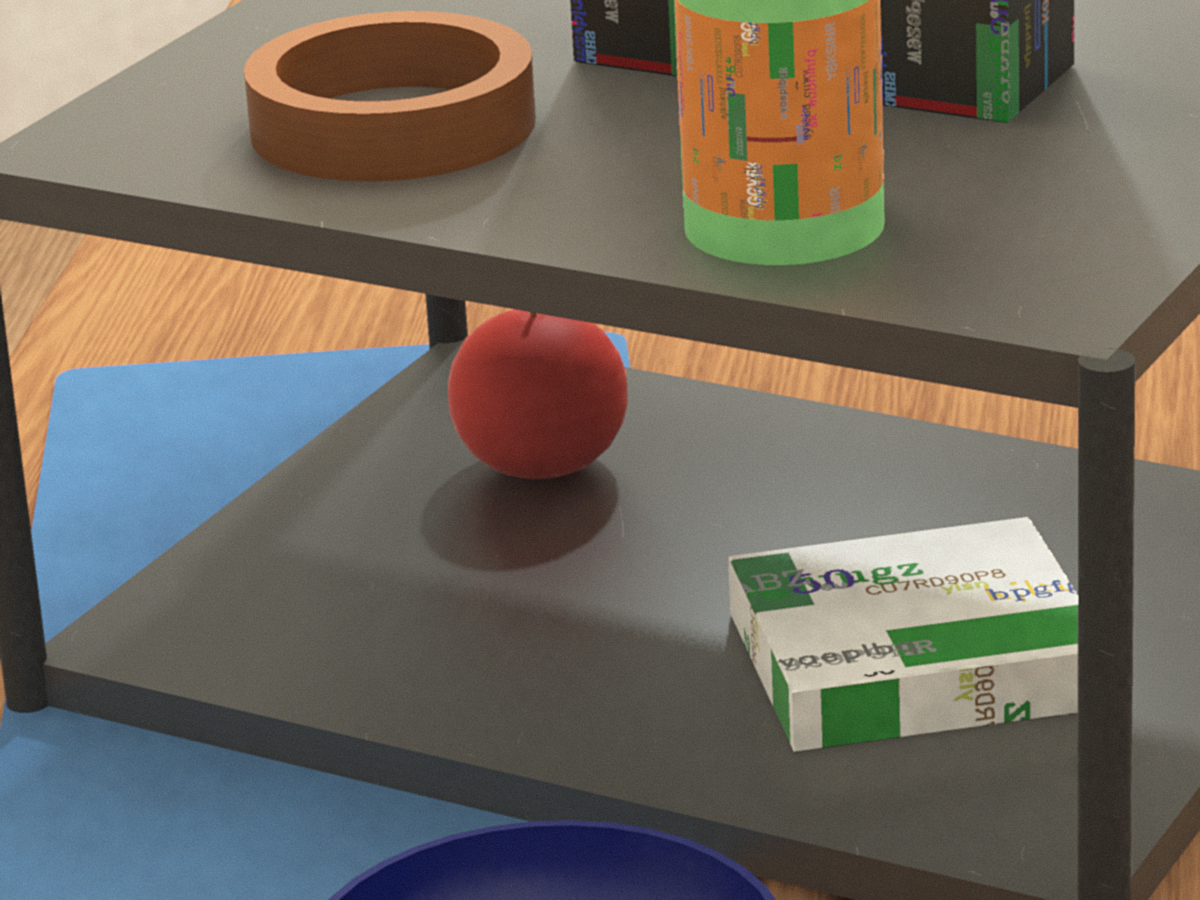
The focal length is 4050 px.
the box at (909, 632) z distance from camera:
1.38m
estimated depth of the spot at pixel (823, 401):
1.65m
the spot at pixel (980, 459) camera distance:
1.55m
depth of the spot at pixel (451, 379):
1.54m
